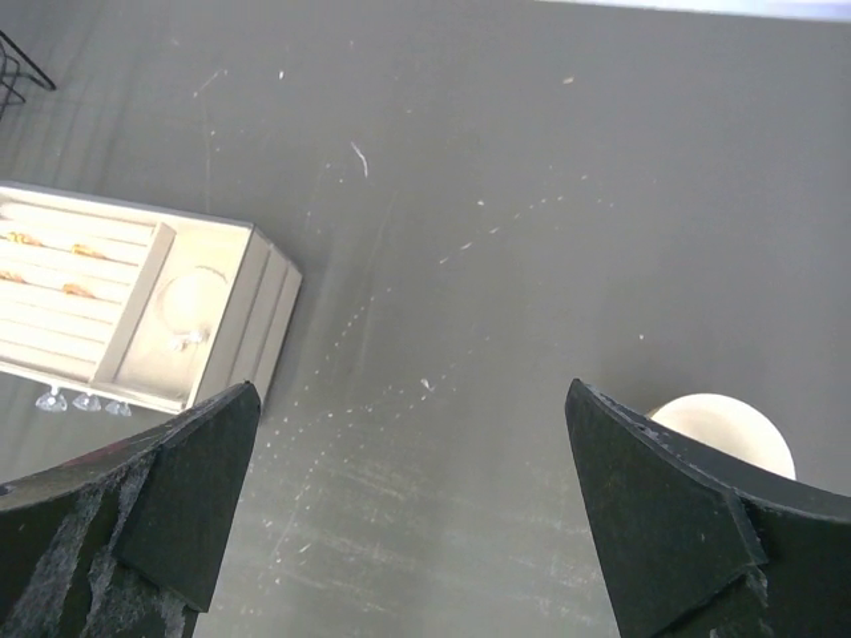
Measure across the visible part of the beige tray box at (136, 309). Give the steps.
Actual span ≈ 13.7 cm
Edge pixels: (121, 400), (154, 209)
Span in the image = √((154 - 121)² + (400 - 209)²) = 194 px
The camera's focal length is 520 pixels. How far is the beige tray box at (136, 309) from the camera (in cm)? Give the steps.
Distance from the camera = focal length · actual span / span in the image = 520 · 13.7 / 194 = 36.7 cm
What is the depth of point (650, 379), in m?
0.394
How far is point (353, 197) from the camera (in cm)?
47.1
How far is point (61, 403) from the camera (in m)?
0.406
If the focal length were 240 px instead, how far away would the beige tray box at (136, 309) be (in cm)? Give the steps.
Distance from the camera = focal length · actual span / span in the image = 240 · 13.7 / 194 = 16.9 cm
